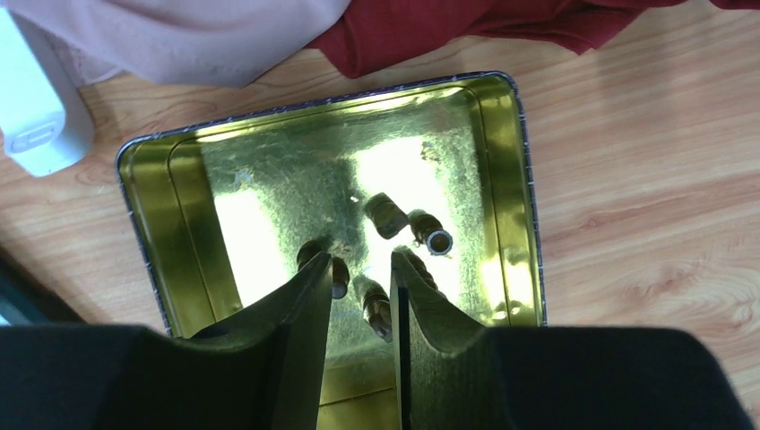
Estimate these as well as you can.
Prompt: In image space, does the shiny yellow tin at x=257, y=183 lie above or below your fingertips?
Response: Above.

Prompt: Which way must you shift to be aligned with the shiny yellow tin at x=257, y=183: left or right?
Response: Left.

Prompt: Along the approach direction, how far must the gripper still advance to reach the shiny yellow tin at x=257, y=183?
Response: About 6.4 cm.

